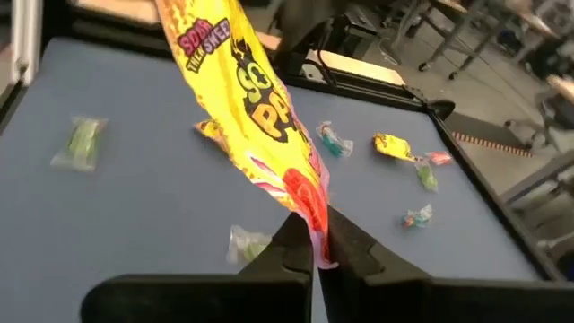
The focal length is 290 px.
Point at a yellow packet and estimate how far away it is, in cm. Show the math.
Pixel: (391, 146)
Edge pixels: (373, 139), (410, 152)
Size in the image = sqrt((410 - 373)^2 + (152 - 139)^2) = 39 px
Physical size ≈ 7.0 cm
Depth = focal length * physical size / size in the image = 290 * 7.0 / 39 = 52.1 cm
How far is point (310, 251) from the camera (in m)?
0.07
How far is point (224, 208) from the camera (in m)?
0.33
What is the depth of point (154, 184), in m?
0.32
